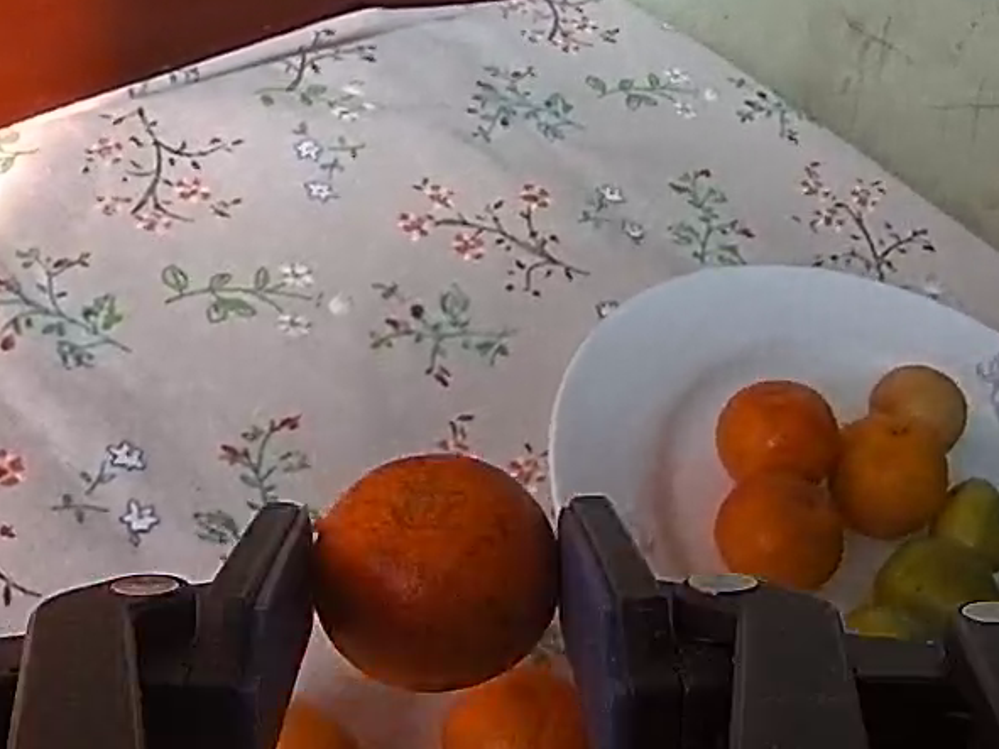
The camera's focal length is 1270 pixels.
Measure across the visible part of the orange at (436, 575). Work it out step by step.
True span: about 3.1 cm
Opposite edges: (436, 453), (436, 694)
Span in pixels = 694 - 453 = 241 px
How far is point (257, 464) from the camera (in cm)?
30.4
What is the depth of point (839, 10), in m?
0.480
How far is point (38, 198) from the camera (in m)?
0.359
